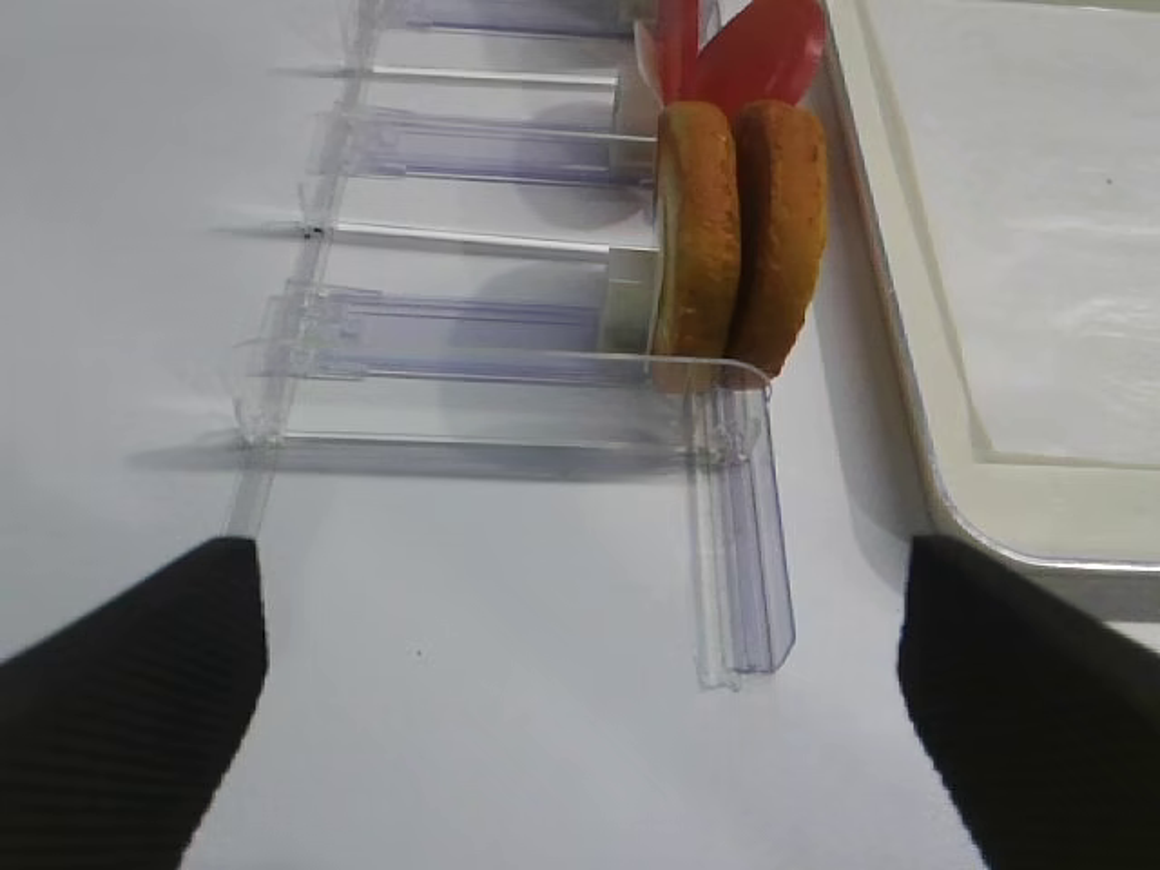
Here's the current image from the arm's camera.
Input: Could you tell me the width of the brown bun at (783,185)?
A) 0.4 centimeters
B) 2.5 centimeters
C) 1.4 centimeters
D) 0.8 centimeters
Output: B) 2.5 centimeters
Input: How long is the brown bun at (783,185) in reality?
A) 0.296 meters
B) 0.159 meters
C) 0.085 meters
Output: C) 0.085 meters
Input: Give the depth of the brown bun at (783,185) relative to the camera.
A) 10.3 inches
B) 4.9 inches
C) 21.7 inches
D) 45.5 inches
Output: A) 10.3 inches
